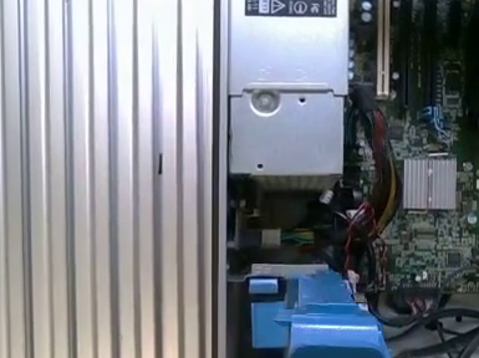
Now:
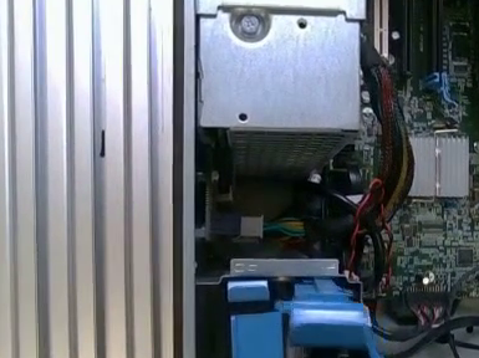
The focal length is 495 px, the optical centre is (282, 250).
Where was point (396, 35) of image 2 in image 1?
[396, 75]
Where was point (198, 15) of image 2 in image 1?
[229, 95]
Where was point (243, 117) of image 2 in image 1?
[260, 166]
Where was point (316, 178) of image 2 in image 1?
[328, 194]
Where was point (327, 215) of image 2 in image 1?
[336, 224]
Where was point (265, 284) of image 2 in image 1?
[276, 282]
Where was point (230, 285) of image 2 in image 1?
[251, 282]
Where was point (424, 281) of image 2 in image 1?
[417, 279]
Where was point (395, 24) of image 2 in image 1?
[395, 66]
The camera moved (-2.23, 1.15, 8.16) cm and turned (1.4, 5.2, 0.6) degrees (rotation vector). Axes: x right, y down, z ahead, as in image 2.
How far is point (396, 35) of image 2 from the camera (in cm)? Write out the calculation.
Match in image 1: (396, 75)
Lens distortion: small
With the camera's turn undone = (396, 75) rotated by (-1.4, -5.2, -0.6) degrees = (347, 90)
Shift in y = 90 - 35 = 55 px
Pixels from centre = 90 - 250 = -160 px
Depth = (focal length * move down - pixels from centre * move ahead) / shift = (495 * 1.15 - (-160) * 8.16) / 55 = (569.25 - (-1305.6)) / 55 = 1874.85 / 55 = 34.1 cm
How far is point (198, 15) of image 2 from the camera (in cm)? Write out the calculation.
Match in image 1: (229, 95)
Lens distortion: small
With the camera's turn undone = (229, 95) rotated by (-1.4, -5.2, -0.6) degrees = (182, 107)
Shift in y = 107 - 15 = 92 px
Pixels from centre = 107 - 250 = -143 px
Depth = (focal length * move down - pixels from centre * move ahead) / shift = (495 * 1.15 - (-143) * 8.16) / 92 = (569.25 - (-1166.88)) / 92 = 1736.13 / 92 = 18.9 cm
